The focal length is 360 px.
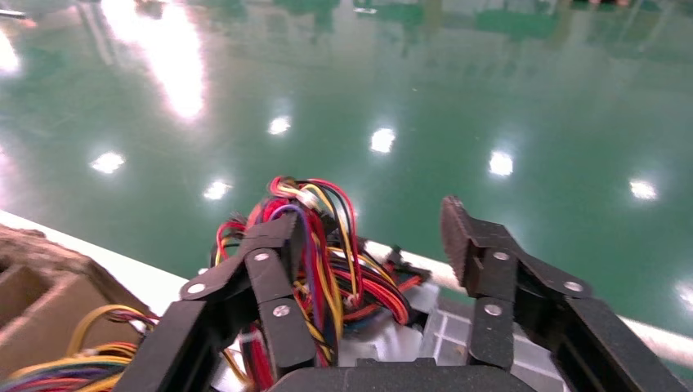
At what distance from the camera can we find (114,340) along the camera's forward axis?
1.067ft

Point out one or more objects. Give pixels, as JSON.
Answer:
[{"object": "wires", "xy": [327, 262]}, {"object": "grey box", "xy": [384, 343]}]

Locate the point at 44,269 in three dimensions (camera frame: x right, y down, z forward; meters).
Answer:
(-0.277, 0.063, 0.321)

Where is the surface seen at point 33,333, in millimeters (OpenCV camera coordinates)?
(-236, 100, 265)

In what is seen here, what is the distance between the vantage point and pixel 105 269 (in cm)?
32.1

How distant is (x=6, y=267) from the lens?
338 millimetres

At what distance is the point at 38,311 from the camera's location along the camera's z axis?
26.7 centimetres

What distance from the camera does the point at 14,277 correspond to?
0.321 m

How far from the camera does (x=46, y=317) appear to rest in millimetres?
272

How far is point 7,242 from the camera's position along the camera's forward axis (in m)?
0.327

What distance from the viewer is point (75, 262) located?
1.004ft
